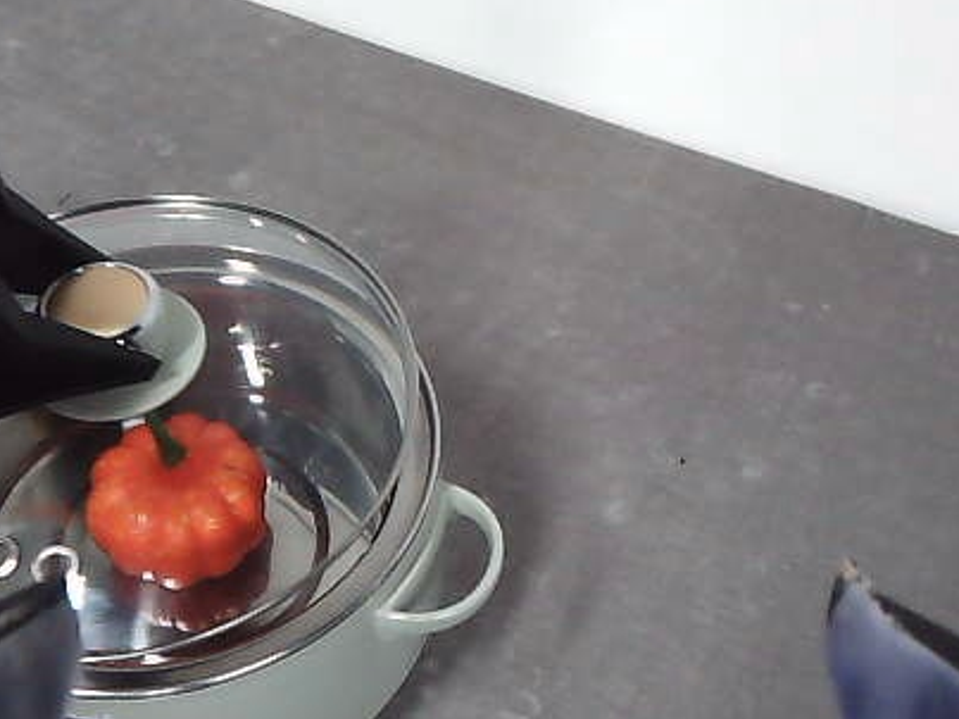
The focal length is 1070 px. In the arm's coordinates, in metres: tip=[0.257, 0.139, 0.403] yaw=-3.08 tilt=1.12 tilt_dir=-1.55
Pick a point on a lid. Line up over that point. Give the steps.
Lid: pixel (298, 339)
Going straight down, the gripper lands: below the image
Gap right in the image ≈ -0.053 m
Gap up in the image ≈ 0.299 m
Image right, in the arm's axes = (cos(yaw), sin(yaw)) = (cos(-3.08), sin(-3.08)) = (-0.998, -0.062)
Image up, in the arm's axes = (-sin(yaw), cos(yaw)) = (0.062, -0.998)
Move = gap right · image right + gap up · image up = -0.053 · (-0.998, -0.062) + 0.299 · (0.062, -0.998) = (0.071, -0.295) m
Target = tip + move = (0.257, 0.139) + (0.071, -0.295) = (0.328, -0.156) m
Length of the move = √(0.071² + (-0.295)²) = 0.303 m
Lined up to begin with (within 0.02 m)? 0.303 ≥ 0.02, so no
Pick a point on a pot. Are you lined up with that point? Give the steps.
Pot: pixel (322, 713)
Going straight down, the gripper lands: below the image
Gap right in the image ≈ -0.026 m
Gap up in the image ≈ 0.135 m
Image right, in the arm's axes = (cos(yaw), sin(yaw)) = (cos(-3.08), sin(-3.08)) = (-0.998, -0.062)
Image up, in the arm's axes = (-sin(yaw), cos(yaw)) = (0.062, -0.998)
Move = gap right · image right + gap up · image up = -0.026 · (-0.998, -0.062) + 0.135 · (0.062, -0.998) = (0.034, -0.133) m
Target = tip + move = (0.257, 0.139) + (0.034, -0.133) = (0.291, 0.006) m
Length of the move = √(0.034² + (-0.133)²) = 0.137 m
Lined up (within 0.02 m)? 0.137 ≥ 0.02, so no
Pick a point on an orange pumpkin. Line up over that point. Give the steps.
Orange pumpkin: pixel (177, 498)
Going straight down, the gripper lands: below the image
Gap right in the image ≈ -0.098 m
Gap up in the image ≈ 0.216 m
Image right, in the arm's axes = (cos(yaw), sin(yaw)) = (cos(-3.08), sin(-3.08)) = (-0.998, -0.062)
Image up, in the arm's axes = (-sin(yaw), cos(yaw)) = (0.062, -0.998)
Move = gap right · image right + gap up · image up = -0.098 · (-0.998, -0.062) + 0.216 · (0.062, -0.998) = (0.111, -0.209) m
Target = tip + move = (0.257, 0.139) + (0.111, -0.209) = (0.368, -0.070) m
Length of the move = √(0.111² + (-0.209)²) = 0.237 m
Lined up to begin with (within 0.02 m)? 0.237 ≥ 0.02, so no
